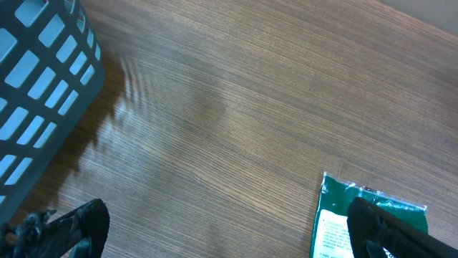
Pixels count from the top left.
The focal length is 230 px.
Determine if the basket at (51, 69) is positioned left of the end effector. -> Yes.
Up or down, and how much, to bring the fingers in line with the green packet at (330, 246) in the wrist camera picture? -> Down 15.7 centimeters.
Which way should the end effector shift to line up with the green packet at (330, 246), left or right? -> Right.
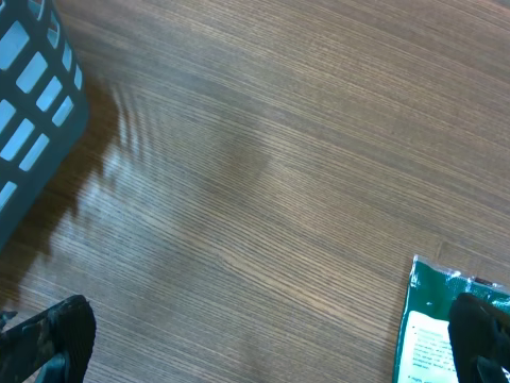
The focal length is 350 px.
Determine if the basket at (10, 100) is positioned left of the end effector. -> Yes.
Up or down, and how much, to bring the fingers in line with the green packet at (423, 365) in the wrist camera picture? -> Down 15.7 centimeters.
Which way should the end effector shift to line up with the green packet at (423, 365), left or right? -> Right.
